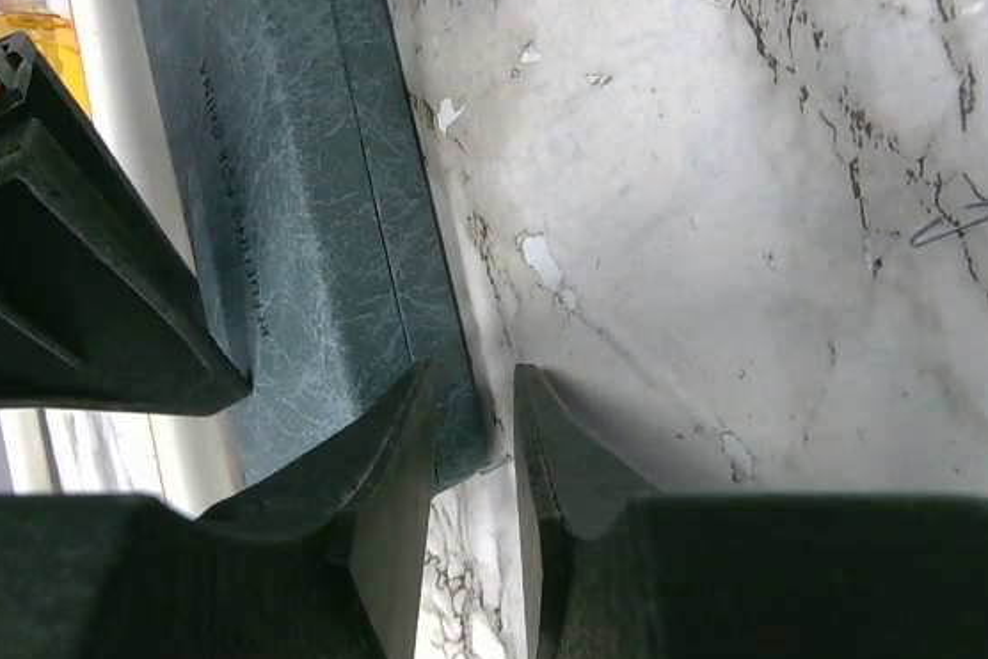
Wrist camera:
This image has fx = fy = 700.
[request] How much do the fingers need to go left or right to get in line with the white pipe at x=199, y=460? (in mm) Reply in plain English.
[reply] Relative to the jaws, the side-to-side position of the white pipe at x=199, y=460 is 108 mm left.
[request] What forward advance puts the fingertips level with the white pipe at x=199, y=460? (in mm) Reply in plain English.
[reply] Moving straight along its axis, the tool tip reaches the level of the white pipe at x=199, y=460 after 36 mm.
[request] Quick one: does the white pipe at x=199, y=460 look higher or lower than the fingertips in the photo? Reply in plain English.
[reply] The white pipe at x=199, y=460 is lower in the photo.
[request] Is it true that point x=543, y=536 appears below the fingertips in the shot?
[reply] Yes.
